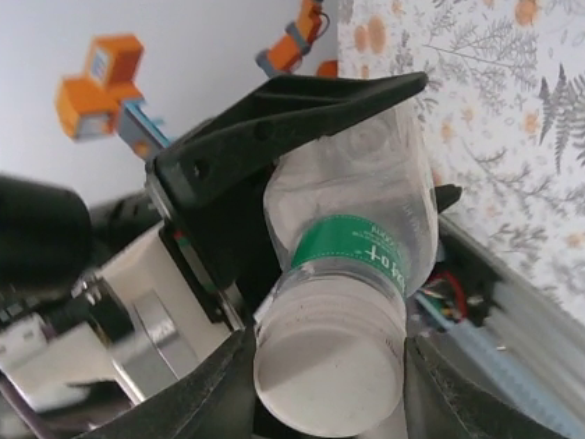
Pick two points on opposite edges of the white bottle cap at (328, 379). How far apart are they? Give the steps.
True span ≈ 4.2 cm
Edge pixels: (327, 437), (332, 276)
Span in pixels = √((332 − 327)² + (437 − 276)²) = 161 px
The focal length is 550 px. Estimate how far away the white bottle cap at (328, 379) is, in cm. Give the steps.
Depth = focal length × true span ÷ span in pixels = 550 × 4.2 ÷ 161 = 14.3 cm
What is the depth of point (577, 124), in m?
0.382
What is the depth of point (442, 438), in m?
0.083
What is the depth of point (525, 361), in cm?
50.8
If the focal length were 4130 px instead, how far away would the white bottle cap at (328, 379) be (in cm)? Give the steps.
Depth = focal length × true span ÷ span in pixels = 4130 × 4.2 ÷ 161 = 107.7 cm
